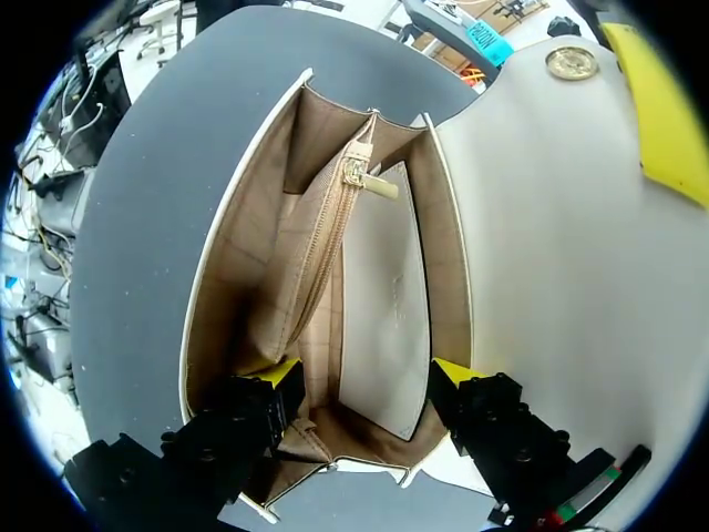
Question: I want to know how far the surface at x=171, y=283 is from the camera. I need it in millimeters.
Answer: 132 millimeters

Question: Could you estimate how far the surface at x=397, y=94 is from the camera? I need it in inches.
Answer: 10.4 inches

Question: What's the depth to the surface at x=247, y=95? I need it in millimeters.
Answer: 169 millimeters

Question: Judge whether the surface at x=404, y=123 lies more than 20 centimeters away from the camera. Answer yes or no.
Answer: yes

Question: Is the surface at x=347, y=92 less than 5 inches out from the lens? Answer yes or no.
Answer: no

